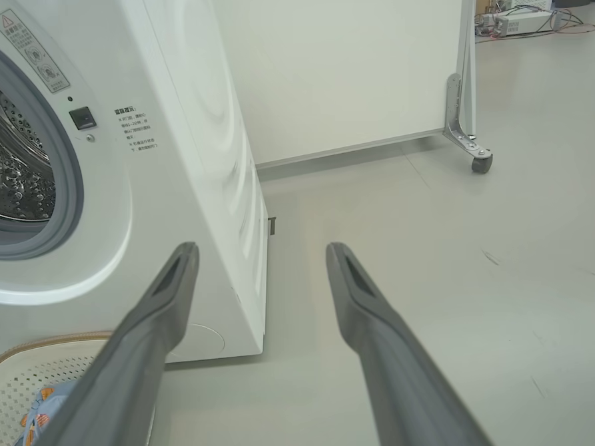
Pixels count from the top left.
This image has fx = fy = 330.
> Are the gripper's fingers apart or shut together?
The gripper is open, with a clear gap between its two fingers.
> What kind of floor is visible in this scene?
A smooth, plain grey floor
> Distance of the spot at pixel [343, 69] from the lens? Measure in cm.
88.0 cm
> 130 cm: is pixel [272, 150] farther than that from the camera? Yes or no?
no
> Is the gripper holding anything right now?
No, nothing
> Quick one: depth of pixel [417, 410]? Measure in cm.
6.3 cm
